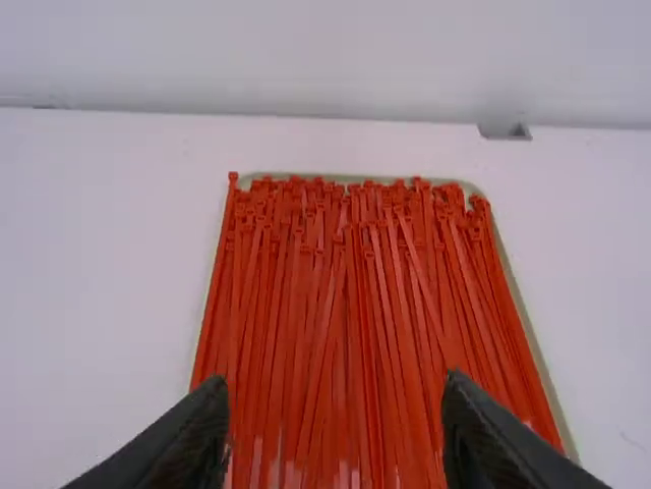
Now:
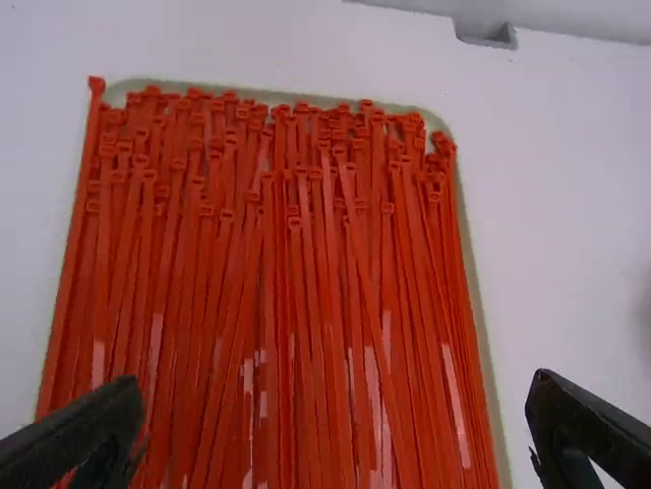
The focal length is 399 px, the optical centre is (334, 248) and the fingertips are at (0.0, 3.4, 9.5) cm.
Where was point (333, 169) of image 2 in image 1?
[395, 221]
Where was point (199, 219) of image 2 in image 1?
[300, 253]
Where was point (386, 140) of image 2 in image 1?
[433, 201]
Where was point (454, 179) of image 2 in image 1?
[491, 226]
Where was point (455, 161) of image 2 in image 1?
[490, 213]
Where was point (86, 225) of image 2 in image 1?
[226, 259]
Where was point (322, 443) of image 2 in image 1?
[400, 404]
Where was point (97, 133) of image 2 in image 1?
[233, 204]
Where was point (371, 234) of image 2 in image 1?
[428, 264]
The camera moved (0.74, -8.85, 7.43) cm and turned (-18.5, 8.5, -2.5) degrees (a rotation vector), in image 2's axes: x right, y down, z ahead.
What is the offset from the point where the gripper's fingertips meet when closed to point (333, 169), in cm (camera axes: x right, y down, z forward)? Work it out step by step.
Match in image 1: (395, 221)
Lens distortion: small
Without the rotation = (395, 221) rotated by (18.5, -8.5, 2.5) degrees = (341, 86)
Disparity in y = 86 - 169 = -83 px
Pixels from centre = 86 - 248 = -162 px
Depth = (focal length * move down - pixels from centre * move ahead) / disparity = (399 * (-8.85) - (-162) * 7.43) / (-83) = (-3531.15 - (-1203.66)) / (-83) = -2327.49 / (-83) = 28.0 cm
Right of the camera = (x - centre x) * depth / focal length = (333 - 334) * 28.0 / 399 = -0.1 cm
Down from the camera = (y - centre y) * depth / focal length = (169 - 248) * 28.0 / 399 = -5.5 cm
From the fingertips = (right, down, depth) - fingertips = (-0.1, -5.5, 28.0) - (0.0, 3.4, 9.5) = (-0.1, -8.9, 18.5) cm
Between the fingers? no
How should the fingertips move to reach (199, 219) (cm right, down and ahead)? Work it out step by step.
Match in image 1: (300, 253)
Lens distortion: small
Without the rotation = (300, 253) rotated by (18.5, -8.5, 2.5) degrees = (238, 115)
Disparity in y = 115 - 219 = -104 px
Pixels from centre = 115 - 248 = -133 px
Depth = (focal length * move down - pixels from centre * move ahead) / disparity = (399 * (-8.85) - (-133) * 7.43) / (-104) = (-3531.15 - (-988.19)) / (-104) = -2542.96 / (-104) = 24.5 cm
Right of the camera = (x - centre x) * depth / focal length = (199 - 334) * 24.5 / 399 = -8.3 cm
Down from the camera = (y - centre y) * depth / focal length = (219 - 248) * 24.5 / 399 = -1.8 cm
From the fingertips = (right, down, depth) - fingertips = (-8.3, -1.8, 24.5) - (0.0, 3.4, 9.5) = (-8.3, -5.2, 15.0) cm
Between the fingers? no
